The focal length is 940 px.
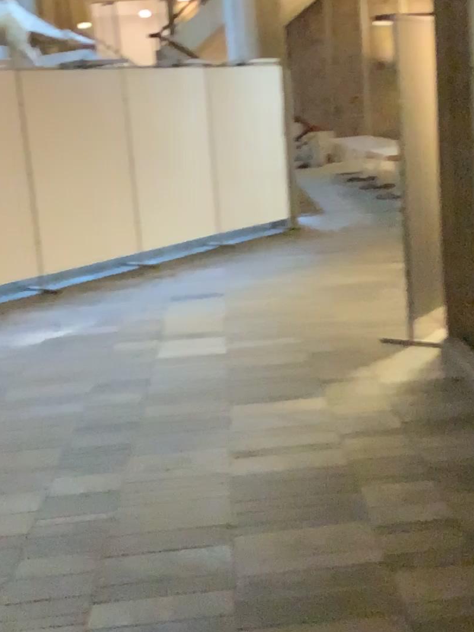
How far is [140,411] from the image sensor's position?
189 inches

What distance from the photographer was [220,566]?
318 centimetres

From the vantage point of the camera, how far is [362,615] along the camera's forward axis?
2810 millimetres

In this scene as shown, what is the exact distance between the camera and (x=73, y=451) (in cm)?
433

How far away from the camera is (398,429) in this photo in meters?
4.26

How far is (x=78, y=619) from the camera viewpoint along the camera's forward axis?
2.95 meters

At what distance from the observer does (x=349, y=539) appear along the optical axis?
3.27m

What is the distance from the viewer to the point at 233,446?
4.21 m

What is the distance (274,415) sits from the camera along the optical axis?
14.9 feet
